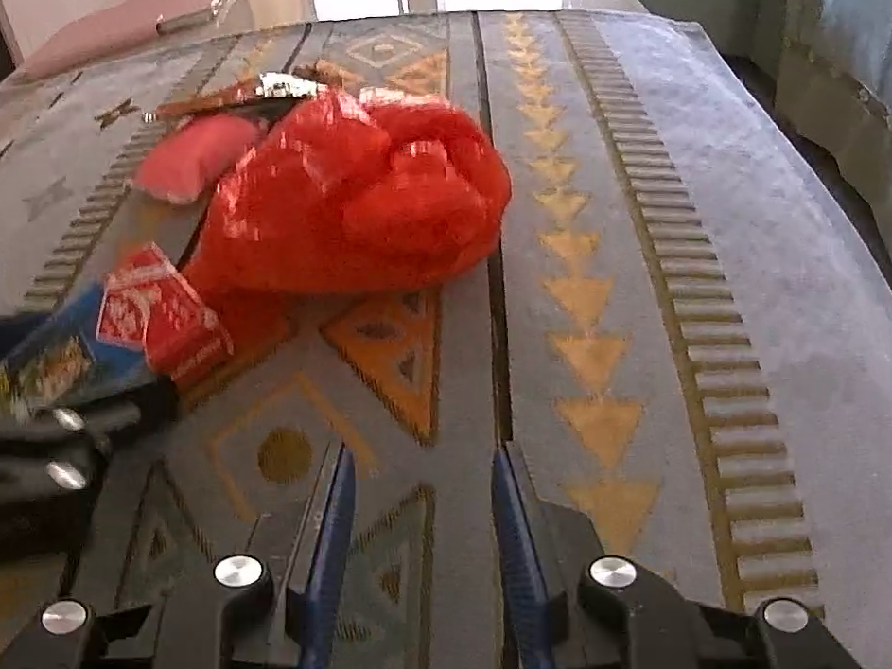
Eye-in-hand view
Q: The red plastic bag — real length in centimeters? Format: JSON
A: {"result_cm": 10.5}
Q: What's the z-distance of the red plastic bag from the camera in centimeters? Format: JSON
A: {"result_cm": 17.3}
